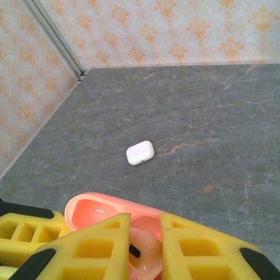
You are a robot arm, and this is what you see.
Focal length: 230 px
Say the depth of the desk at pixel 237,128. Answer in centimeters. Roughly is fine. Just the number.
Answer:
44
Say the depth of the surface at 148,135. Answer in centimeters. Roughly is fine. Just the number.
Answer:
52
Say the depth of the surface at 147,151. Answer in centimeters. Roughly is fine. Just the number.
Answer:
47
Say the depth of the surface at 54,228. Answer in centimeters. Roughly is fine. Just the number.
Answer:
13
Say the depth of the surface at 159,83. Answer in centimeters. Roughly is fine. Just the number.
Answer:
63
Say the depth of the surface at 278,222. Answer in centimeters. Roughly is fine. Just the number.
Answer:
32
Is it the case that the surface at 121,84 lies farther from the camera than the surface at 17,263?
Answer:
Yes.
